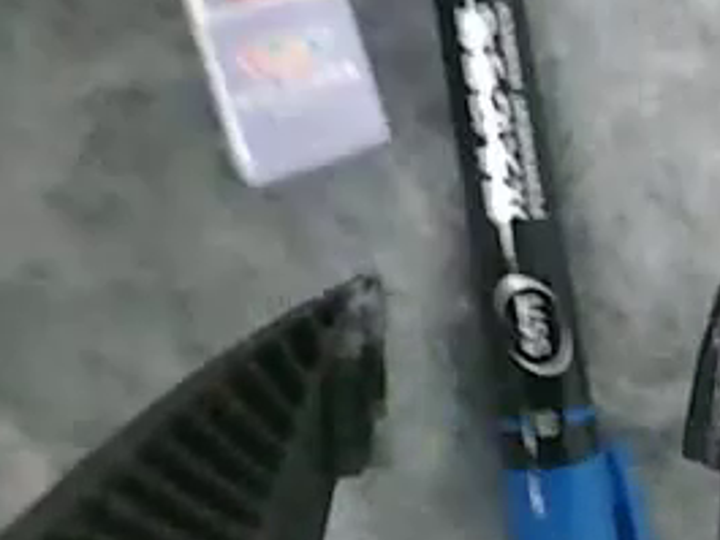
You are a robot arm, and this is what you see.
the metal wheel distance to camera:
Not in view
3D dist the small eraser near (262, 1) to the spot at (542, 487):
6 centimeters
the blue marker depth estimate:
14 centimeters
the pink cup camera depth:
Not in view
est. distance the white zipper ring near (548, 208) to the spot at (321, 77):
Not in view
